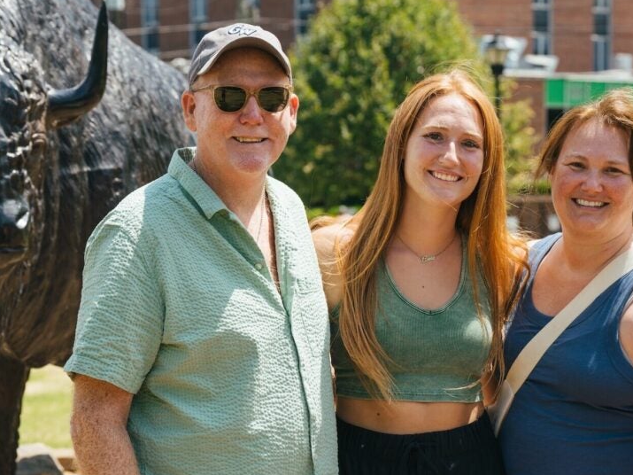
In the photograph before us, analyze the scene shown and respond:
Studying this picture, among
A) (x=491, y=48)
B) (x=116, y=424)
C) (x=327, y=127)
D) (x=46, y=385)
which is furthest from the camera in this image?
(x=327, y=127)

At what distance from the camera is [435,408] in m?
2.84

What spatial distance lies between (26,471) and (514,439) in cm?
406

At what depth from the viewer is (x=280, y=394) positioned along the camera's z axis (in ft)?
7.93

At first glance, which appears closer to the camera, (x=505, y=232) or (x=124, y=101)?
(x=505, y=232)

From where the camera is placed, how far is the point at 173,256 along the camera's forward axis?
91.7 inches

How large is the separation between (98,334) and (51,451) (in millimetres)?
4928

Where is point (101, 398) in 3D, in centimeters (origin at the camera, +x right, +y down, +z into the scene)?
(-47, 35, 230)

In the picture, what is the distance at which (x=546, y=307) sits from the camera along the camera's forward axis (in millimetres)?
2960

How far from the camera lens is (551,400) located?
2.86 meters

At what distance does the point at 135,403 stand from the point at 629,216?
4.82 feet

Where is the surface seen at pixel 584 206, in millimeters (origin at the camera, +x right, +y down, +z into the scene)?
(755, -86, 2897)

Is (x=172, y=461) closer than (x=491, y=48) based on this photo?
Yes

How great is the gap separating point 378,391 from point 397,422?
0.11m

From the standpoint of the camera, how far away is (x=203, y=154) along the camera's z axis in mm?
2534

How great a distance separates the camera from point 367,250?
113 inches

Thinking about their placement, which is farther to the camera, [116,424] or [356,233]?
[356,233]

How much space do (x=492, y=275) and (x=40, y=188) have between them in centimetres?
192

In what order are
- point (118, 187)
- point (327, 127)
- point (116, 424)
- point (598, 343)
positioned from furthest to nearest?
point (327, 127)
point (118, 187)
point (598, 343)
point (116, 424)

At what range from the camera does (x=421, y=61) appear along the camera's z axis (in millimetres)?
24557

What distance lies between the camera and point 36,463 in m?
6.26

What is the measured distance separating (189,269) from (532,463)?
1162 millimetres

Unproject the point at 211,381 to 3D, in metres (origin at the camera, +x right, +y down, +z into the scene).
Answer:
(-0.24, 0.32, 2.35)
